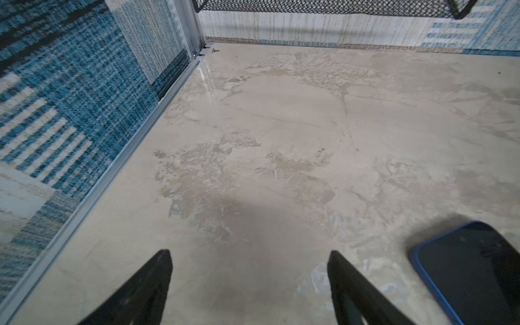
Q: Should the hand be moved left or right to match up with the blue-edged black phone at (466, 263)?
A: Relative to the gripper, the blue-edged black phone at (466, 263) is on the right.
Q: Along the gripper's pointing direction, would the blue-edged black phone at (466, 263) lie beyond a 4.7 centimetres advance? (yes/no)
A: no
